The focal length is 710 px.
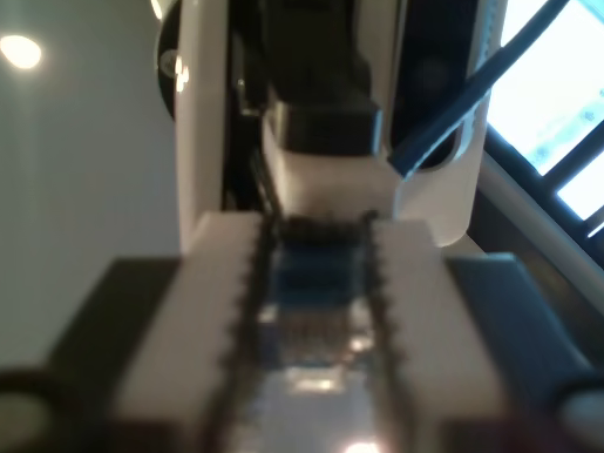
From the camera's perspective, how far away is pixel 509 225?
7.562ft

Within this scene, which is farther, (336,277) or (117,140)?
(117,140)

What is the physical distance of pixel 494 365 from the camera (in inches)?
3.06

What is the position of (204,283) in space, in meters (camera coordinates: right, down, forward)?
(-0.013, 0.007, 0.094)

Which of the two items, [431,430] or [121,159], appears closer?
[431,430]

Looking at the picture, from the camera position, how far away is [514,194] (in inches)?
91.74

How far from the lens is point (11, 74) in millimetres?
2099

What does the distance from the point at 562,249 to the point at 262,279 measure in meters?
2.316

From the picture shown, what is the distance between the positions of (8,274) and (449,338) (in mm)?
2195

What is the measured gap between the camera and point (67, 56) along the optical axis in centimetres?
210.7

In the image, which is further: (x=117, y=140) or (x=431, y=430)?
(x=117, y=140)

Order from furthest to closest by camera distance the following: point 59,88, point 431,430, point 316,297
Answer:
point 59,88 > point 316,297 > point 431,430

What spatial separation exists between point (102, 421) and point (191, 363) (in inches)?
0.48

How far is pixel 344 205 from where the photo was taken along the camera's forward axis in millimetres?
123

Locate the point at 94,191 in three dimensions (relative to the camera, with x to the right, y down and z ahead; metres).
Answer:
(-0.604, -0.101, 2.114)

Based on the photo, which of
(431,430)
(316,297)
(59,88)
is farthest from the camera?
(59,88)

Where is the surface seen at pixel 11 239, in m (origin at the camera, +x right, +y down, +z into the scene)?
(-0.835, 0.039, 2.100)

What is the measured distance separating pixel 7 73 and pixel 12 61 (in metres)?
0.036

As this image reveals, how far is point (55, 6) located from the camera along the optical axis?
6.909 ft

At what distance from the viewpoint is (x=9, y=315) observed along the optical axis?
2.102 metres

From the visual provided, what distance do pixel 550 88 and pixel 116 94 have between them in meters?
1.372

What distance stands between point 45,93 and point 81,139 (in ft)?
0.538

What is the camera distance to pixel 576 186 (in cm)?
228.8
